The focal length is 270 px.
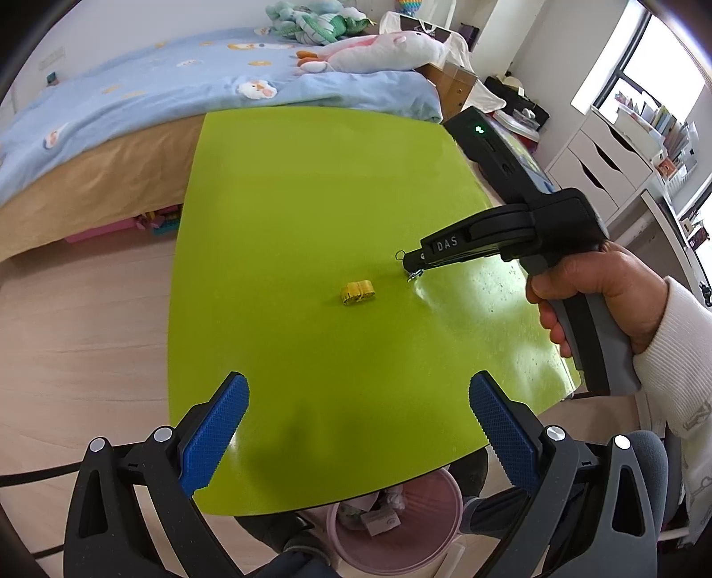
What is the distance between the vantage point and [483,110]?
957 millimetres

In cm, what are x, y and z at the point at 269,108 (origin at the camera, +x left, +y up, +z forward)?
(16.5, 35.5, 39.4)

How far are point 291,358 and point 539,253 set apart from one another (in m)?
0.191

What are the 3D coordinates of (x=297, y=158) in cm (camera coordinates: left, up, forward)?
(8.5, 19.7, 33.3)

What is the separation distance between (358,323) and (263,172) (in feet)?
0.752

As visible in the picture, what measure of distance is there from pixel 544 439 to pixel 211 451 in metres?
0.110

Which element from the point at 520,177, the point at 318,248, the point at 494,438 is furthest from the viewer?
the point at 318,248

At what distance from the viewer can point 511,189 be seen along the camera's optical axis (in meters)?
0.132

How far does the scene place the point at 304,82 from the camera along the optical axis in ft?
1.342

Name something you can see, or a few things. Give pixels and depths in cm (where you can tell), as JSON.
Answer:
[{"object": "clip", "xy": [414, 276], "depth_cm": 27.5}, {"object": "blue cover", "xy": [178, 88]}, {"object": "pink waste bin", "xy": [401, 547]}]

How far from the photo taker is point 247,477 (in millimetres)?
158

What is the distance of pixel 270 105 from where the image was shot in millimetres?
401

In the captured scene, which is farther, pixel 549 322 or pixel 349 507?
pixel 349 507

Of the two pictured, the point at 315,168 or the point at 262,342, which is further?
the point at 315,168

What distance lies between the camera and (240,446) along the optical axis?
168 millimetres

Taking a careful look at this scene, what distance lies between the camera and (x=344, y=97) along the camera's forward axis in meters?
0.435

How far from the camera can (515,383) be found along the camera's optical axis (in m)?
0.249

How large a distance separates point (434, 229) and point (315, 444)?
0.275 m
